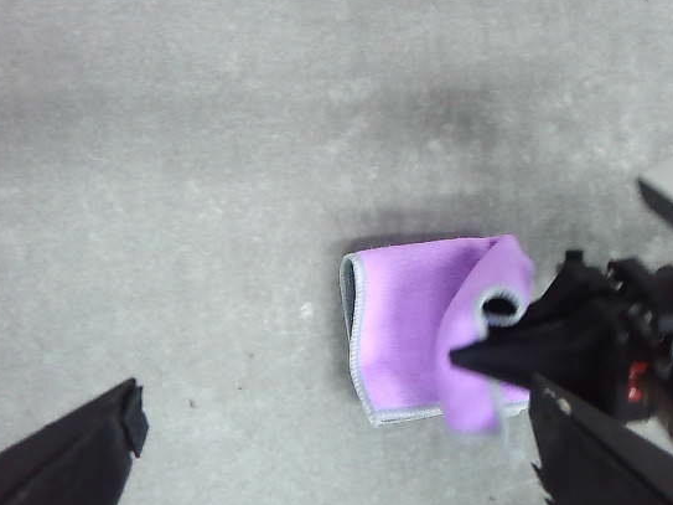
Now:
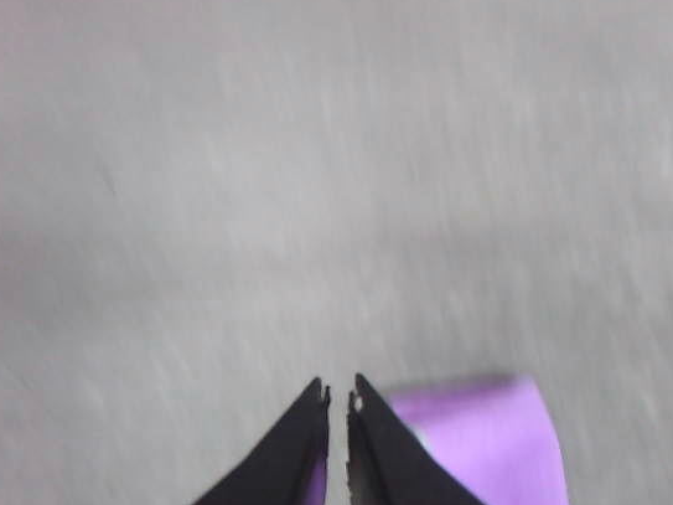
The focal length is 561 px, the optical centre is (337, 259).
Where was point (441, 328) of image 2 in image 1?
[416, 172]
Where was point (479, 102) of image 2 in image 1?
out of view
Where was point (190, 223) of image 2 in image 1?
[113, 25]
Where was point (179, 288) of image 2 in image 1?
[105, 112]
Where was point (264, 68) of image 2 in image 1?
out of view
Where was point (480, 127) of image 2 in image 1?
out of view
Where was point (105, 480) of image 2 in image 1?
[34, 335]
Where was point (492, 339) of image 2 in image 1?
[469, 186]
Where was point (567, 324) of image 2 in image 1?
[548, 171]
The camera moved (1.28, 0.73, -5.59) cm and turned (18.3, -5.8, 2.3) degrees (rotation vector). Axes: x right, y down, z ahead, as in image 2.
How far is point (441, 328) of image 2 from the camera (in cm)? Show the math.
Same point in image 1: (416, 172)
Lens distortion: small
With the camera's turn undone = (416, 172) rotated by (-18.3, 5.8, -2.3) degrees = (476, 349)
Shift in x = 476 − 441 = 35 px
Pixels from centre = 476 − 337 = 139 px
Depth = (focal length × move right − pixels from centre × move ahead) / shift = (561 × 1.28 − 139 × (-5.59)) / 35 = (718.08 − (-777.01)) / 35 = 1495.09 / 35 = 42.7 cm
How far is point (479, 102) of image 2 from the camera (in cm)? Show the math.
Same point in image 1: out of view, so can't triangulate
Depth ≈ 52.7 cm
